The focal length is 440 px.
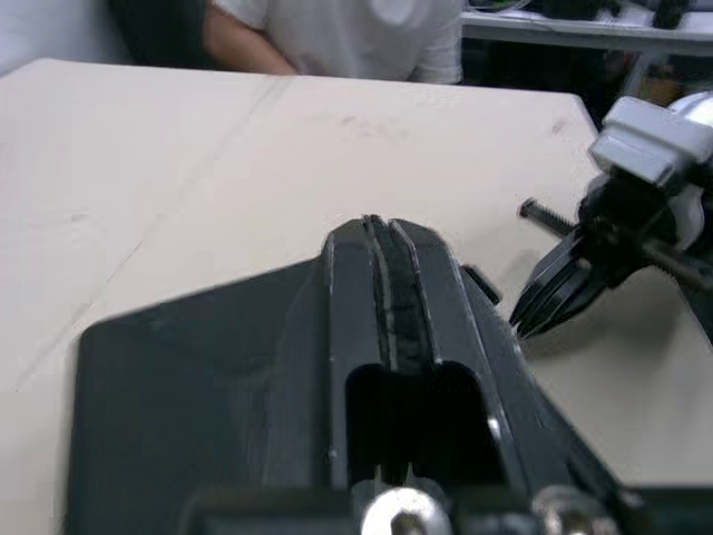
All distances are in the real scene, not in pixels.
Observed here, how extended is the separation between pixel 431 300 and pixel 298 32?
0.811 meters

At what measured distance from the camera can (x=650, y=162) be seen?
19.8 centimetres

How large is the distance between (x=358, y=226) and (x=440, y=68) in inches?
33.98

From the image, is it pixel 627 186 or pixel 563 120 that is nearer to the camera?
pixel 627 186

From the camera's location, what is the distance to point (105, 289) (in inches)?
12.79

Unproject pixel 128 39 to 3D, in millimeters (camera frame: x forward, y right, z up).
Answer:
(812, -423, 428)

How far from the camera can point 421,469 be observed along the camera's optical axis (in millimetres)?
65

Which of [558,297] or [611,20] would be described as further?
[611,20]

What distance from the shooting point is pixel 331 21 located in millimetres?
747

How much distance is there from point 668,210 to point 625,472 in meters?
0.134

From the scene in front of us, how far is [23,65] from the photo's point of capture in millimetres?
659

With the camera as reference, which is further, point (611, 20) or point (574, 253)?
point (611, 20)

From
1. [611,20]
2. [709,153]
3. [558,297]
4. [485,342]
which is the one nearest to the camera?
[485,342]

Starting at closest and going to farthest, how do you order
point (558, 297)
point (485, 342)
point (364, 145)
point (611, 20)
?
point (485, 342) → point (558, 297) → point (364, 145) → point (611, 20)

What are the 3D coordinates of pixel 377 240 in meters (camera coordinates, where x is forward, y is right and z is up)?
(0.080, 0.004, 0.005)

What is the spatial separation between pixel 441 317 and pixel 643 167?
190 mm

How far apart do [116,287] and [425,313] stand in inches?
12.78

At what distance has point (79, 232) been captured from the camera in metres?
0.374

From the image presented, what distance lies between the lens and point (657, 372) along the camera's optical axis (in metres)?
0.258

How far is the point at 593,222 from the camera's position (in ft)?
0.792

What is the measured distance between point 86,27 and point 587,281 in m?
0.891

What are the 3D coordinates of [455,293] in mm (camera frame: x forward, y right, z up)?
(66, 15, -4)

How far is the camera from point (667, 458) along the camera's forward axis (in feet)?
0.741
